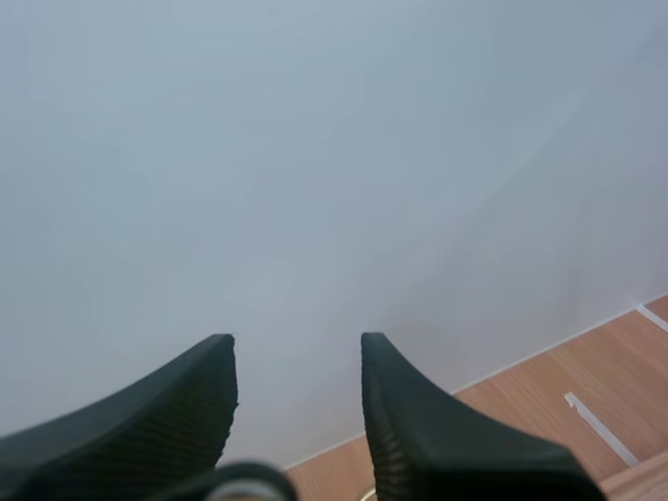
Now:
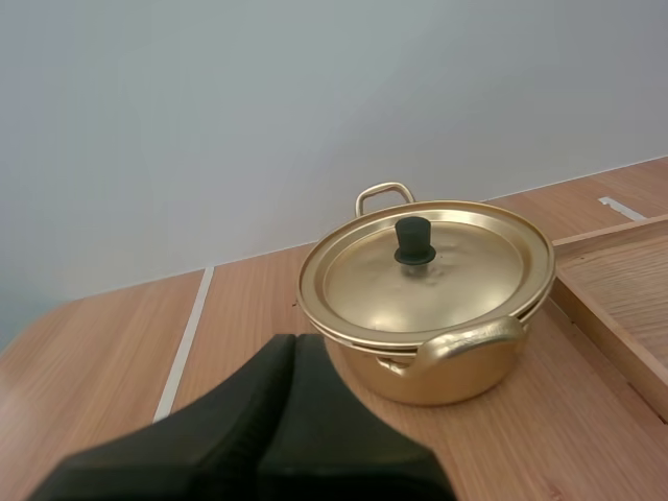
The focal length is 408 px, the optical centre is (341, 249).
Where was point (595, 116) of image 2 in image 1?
[554, 312]
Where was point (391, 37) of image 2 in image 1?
[368, 308]
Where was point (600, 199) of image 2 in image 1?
[566, 397]
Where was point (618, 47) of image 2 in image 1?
[574, 266]
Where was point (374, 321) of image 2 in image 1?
out of view
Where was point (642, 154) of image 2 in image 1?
[591, 325]
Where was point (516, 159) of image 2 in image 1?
[485, 357]
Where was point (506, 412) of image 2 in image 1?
out of view
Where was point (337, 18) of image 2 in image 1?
[311, 309]
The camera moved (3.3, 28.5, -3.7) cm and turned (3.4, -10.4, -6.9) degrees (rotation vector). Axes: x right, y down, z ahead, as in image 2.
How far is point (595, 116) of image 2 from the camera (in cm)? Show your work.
In image 1: (554, 312)
Lens distortion: small
Without the rotation = (554, 312) rotated by (-3.4, 10.4, 6.9) degrees = (651, 380)
Disparity in y = 380 - 116 = 264 px
Pixels from centre = 380 - 249 = 131 px
Depth = (focal length * move down - pixels from centre * move ahead) / disparity = (408 * 28.5 - 131 * (-3.7)) / 264 = (11628 - (-484.7)) / 264 = 12112.7 / 264 = 45.9 cm
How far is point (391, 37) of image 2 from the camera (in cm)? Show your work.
In image 1: (368, 308)
Lens distortion: small
Without the rotation = (368, 308) rotated by (-3.4, 10.4, 6.9) degrees = (435, 342)
Disparity in y = 342 - 37 = 305 px
Pixels from centre = 342 - 249 = 93 px
Depth = (focal length * move down - pixels from centre * move ahead) / disparity = (408 * 28.5 - 93 * (-3.7)) / 305 = (11628 - (-344.1)) / 305 = 11972.1 / 305 = 39.3 cm
